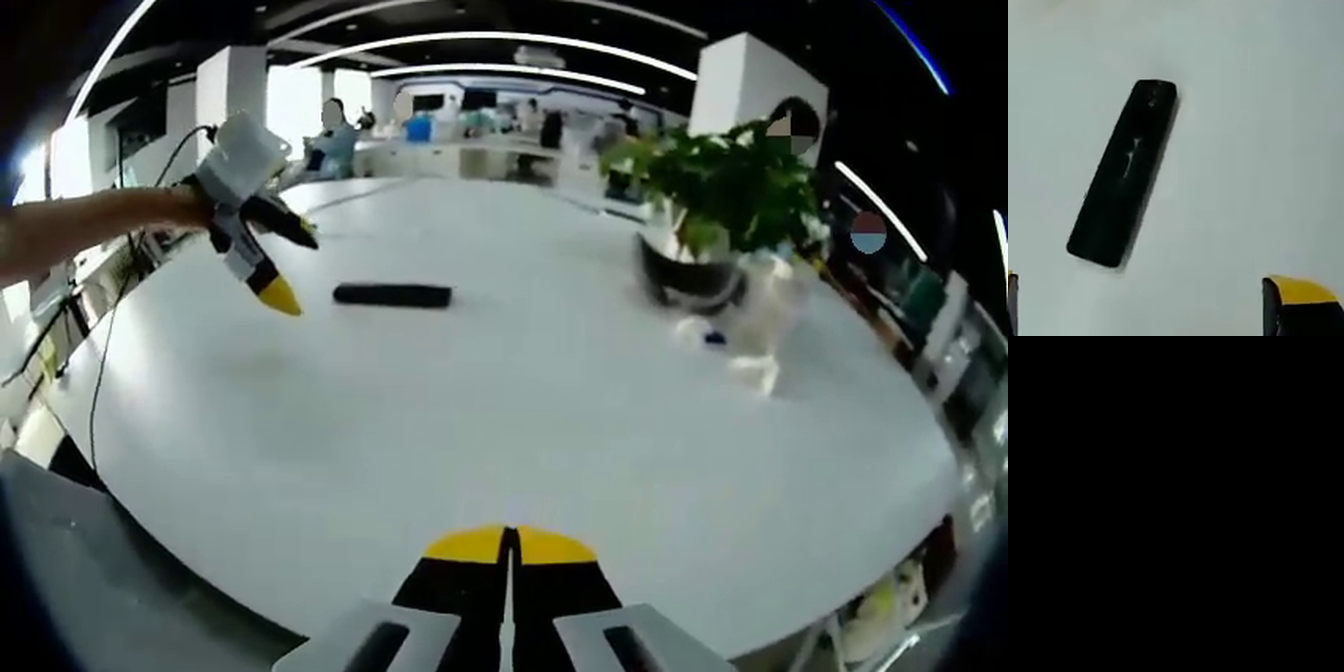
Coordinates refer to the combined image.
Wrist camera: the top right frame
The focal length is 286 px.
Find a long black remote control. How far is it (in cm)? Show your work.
Position in the image: (1123, 172)
Opposite edges: (1100, 160), (1153, 182)
Span in pixels = sqrt((1153 - 1100)**2 + (182 - 160)**2) = 57 px
Real span ~ 4.1 cm
Distance from the camera = focal length * real span / span in pixels = 286 * 4.1 / 57 = 20.6 cm
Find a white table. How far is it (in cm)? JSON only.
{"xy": [1305, 100], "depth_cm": 21.2}
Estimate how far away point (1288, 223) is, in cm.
16.4
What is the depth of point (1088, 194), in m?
0.194
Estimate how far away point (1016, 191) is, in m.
0.218
